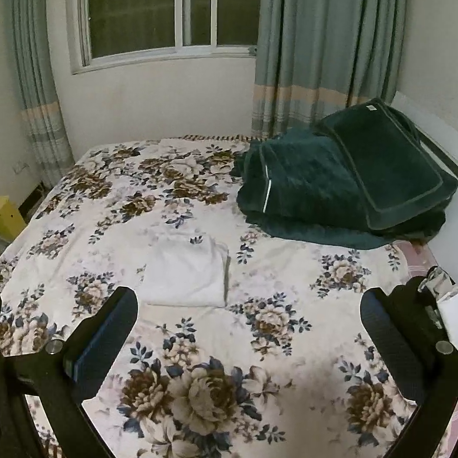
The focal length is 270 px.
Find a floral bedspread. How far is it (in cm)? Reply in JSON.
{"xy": [275, 384], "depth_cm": 67.5}
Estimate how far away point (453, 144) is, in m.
0.88
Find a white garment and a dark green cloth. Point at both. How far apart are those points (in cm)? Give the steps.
White garment: at (186, 270), depth ≈ 96.6 cm
Dark green cloth: at (355, 180), depth ≈ 108.2 cm
Difference across the image ≈ 77.6 cm
Depth difference = 108.2 - 96.6 = 11.6 cm
Straight-line distance = sqrt(difference across the image^2 + depth difference^2) = sqrt(77.6^2 + 11.6^2) = 78.5 cm
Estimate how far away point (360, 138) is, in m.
1.17
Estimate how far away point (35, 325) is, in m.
0.70
